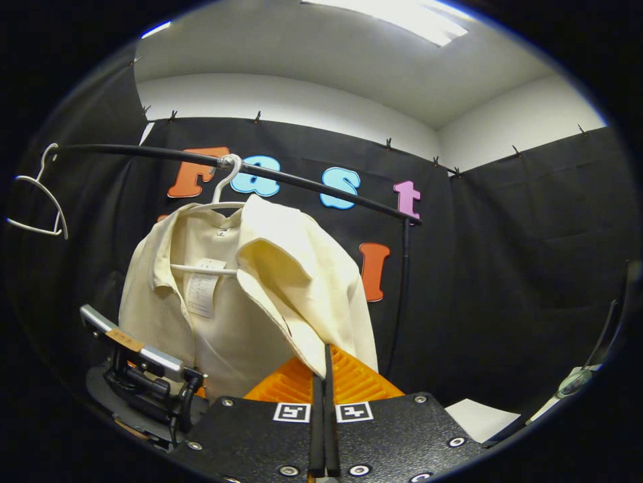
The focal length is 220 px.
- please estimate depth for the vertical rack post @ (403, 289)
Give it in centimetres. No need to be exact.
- Around 48 cm.
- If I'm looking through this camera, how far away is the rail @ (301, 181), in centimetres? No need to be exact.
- Around 35 cm.
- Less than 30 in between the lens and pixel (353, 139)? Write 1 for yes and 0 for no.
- 0
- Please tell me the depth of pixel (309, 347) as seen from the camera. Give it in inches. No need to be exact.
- Around 5 in.
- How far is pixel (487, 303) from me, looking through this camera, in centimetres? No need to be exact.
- Around 87 cm.
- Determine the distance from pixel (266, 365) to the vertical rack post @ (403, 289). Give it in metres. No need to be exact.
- Around 0.37 m.
